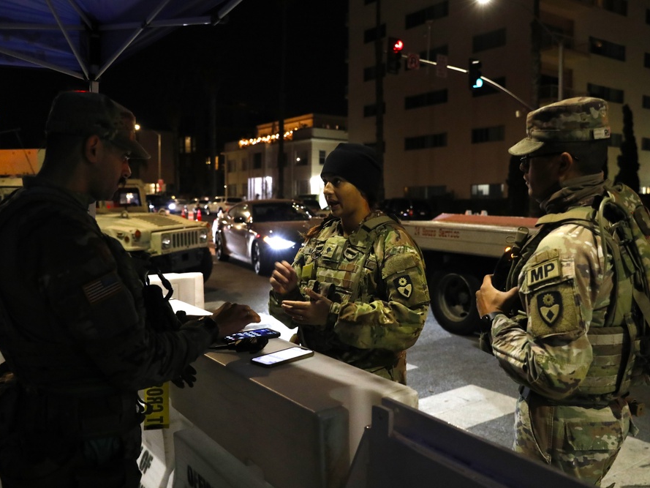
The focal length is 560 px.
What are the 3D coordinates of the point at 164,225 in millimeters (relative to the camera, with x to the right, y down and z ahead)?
(-2740, -313, 9636)

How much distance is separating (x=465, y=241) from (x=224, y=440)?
533 cm

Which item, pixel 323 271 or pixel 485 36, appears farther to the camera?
pixel 485 36

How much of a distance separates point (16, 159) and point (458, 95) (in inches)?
1138

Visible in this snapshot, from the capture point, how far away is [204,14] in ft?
14.0

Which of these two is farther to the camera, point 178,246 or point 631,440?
point 178,246

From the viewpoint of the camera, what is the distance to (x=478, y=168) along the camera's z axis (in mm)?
33545

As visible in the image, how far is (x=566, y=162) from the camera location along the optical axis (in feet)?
6.15

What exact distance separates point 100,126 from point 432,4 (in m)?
38.6

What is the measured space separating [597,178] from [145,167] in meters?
2.45

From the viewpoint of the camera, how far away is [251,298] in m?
9.62

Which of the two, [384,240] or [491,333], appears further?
[384,240]

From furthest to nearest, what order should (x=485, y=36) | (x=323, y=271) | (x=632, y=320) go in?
(x=485, y=36) → (x=323, y=271) → (x=632, y=320)

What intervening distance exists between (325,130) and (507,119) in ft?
76.7

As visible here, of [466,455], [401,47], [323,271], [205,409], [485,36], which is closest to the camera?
[466,455]

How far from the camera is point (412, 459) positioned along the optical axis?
1.41m

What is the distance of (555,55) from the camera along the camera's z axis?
31504mm

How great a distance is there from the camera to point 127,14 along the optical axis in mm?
4227

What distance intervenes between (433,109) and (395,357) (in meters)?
35.7

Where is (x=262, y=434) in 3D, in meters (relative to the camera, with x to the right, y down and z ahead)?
(-0.21, 0.63, 1.86)

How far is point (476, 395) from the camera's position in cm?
508

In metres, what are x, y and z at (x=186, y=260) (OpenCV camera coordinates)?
(-2.47, 0.29, 10.04)

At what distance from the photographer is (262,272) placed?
39.6 feet
